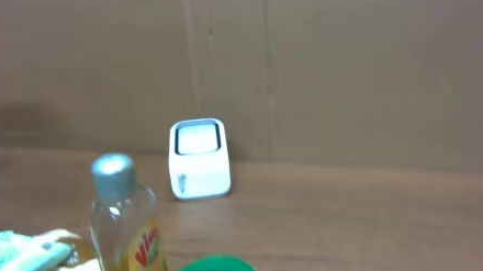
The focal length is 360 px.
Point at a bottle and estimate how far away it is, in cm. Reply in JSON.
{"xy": [124, 219], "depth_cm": 27.3}
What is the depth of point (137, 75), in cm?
68.3
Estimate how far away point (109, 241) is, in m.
0.28
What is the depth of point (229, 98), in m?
0.64
